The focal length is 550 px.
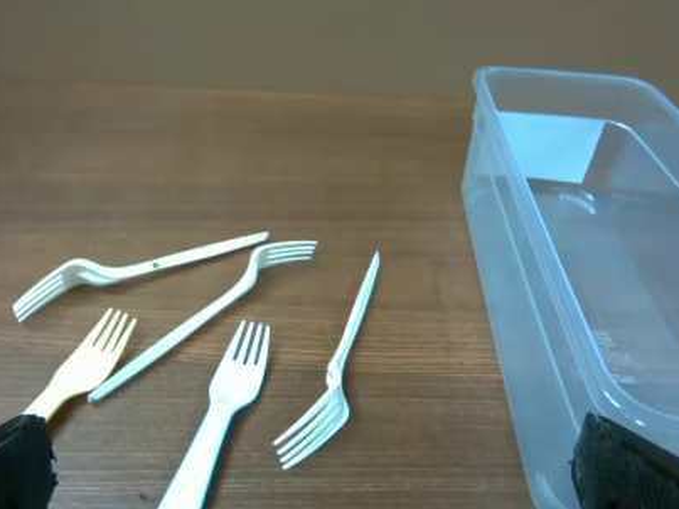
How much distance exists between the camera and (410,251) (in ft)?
1.283

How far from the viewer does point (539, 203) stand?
1.480ft

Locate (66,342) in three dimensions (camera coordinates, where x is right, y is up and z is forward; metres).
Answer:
(-0.154, -0.050, 0.302)

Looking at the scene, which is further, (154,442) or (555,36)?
(555,36)

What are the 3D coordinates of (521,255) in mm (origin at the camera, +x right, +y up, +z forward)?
(90, 0, 276)

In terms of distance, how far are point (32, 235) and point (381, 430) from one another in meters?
0.277

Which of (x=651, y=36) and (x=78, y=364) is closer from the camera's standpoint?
(x=78, y=364)

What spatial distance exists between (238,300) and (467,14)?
1.294ft

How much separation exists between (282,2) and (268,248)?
296 mm

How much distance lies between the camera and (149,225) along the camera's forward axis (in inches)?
15.52

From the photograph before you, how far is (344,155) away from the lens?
495 mm

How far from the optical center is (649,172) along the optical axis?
0.401 m

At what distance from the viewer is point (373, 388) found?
29.5cm

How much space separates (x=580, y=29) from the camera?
564mm

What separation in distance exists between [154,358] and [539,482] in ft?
0.669

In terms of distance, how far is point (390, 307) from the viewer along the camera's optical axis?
13.61 inches

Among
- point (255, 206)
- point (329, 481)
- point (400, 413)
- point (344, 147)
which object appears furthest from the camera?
point (344, 147)

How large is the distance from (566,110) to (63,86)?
0.500 metres

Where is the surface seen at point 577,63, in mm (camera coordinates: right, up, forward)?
(251, 203, 586)

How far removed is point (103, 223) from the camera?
392mm

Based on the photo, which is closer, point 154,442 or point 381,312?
point 154,442

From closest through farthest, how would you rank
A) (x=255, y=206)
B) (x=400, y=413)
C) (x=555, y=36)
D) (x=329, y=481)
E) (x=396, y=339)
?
(x=329, y=481) → (x=400, y=413) → (x=396, y=339) → (x=255, y=206) → (x=555, y=36)

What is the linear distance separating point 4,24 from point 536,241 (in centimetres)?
57.6
